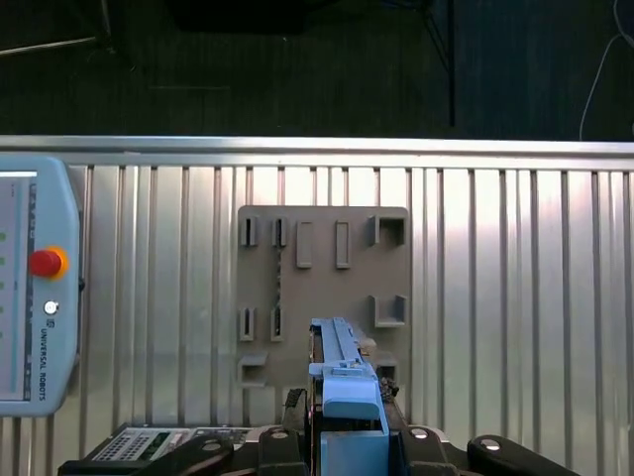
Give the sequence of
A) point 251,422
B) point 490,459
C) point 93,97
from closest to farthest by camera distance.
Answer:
point 490,459 → point 251,422 → point 93,97

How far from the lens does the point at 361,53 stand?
1.313m

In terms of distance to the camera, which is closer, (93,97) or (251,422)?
(251,422)

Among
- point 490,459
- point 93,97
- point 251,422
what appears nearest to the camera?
point 490,459

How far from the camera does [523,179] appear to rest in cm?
49.2

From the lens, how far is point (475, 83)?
1318 mm

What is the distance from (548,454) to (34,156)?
70.9 cm

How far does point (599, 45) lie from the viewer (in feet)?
4.402

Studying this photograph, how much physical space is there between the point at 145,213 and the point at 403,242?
1.031 ft

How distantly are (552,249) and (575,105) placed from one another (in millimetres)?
1131

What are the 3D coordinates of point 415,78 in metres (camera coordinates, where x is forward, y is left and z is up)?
(1.312, -0.336, 0.553)

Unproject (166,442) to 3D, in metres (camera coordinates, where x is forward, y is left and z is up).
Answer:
(0.420, 0.160, -0.215)

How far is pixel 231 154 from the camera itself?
491 millimetres

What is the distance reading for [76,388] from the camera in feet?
1.552

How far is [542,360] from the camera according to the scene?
48.5 cm

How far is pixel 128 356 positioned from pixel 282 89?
41.82 inches

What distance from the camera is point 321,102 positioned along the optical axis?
130.7 cm

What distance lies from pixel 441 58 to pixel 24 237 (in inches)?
48.91

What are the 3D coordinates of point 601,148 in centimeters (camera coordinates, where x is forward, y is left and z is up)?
(49.4, -36.4, 12.1)

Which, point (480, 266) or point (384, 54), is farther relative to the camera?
point (384, 54)

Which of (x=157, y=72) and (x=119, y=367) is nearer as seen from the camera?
(x=119, y=367)

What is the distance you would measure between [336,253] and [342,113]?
3.103 ft

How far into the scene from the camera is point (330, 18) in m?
1.316
